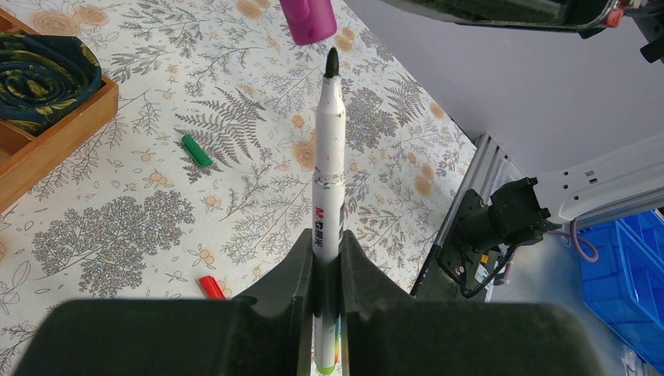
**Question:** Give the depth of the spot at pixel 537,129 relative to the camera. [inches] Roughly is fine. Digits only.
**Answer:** 29

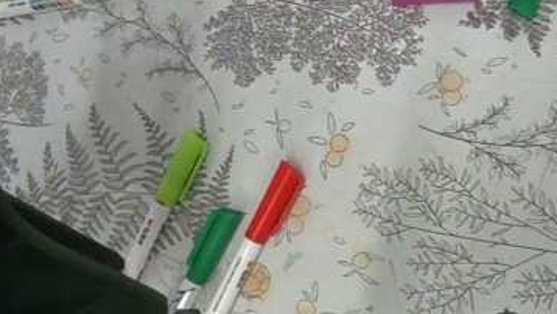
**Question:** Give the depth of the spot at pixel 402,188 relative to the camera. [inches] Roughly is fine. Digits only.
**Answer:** 12

